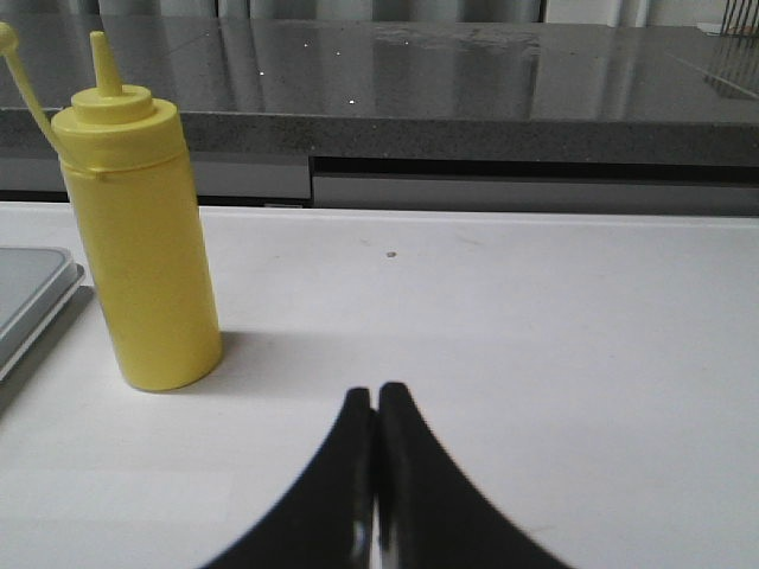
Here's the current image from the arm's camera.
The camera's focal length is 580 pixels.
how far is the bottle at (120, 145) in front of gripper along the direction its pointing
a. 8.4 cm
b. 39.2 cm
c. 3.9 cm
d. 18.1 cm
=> d. 18.1 cm
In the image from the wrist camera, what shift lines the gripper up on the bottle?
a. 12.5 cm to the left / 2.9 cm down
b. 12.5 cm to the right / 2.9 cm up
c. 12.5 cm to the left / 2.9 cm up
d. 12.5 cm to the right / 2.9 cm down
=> c. 12.5 cm to the left / 2.9 cm up
